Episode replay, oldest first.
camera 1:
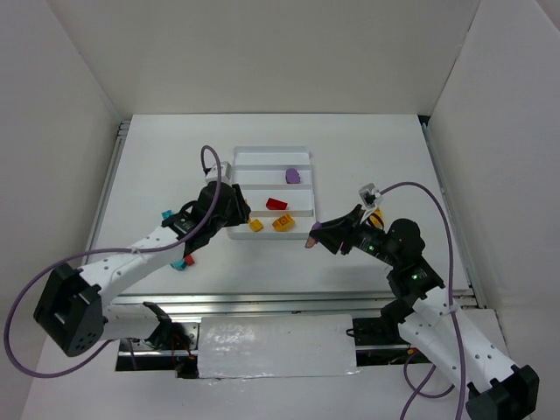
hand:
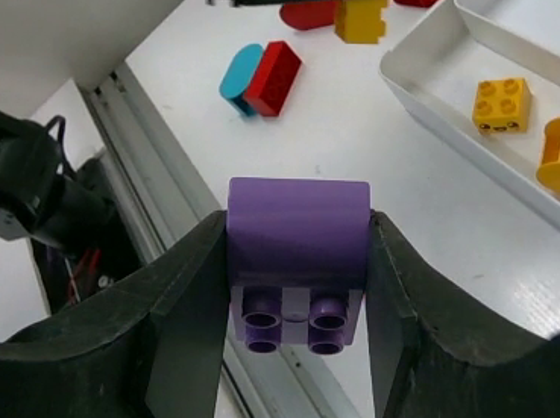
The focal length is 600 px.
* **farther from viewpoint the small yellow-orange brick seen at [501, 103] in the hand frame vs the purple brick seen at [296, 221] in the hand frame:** the small yellow-orange brick
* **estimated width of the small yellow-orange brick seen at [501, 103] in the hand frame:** 3.7 cm
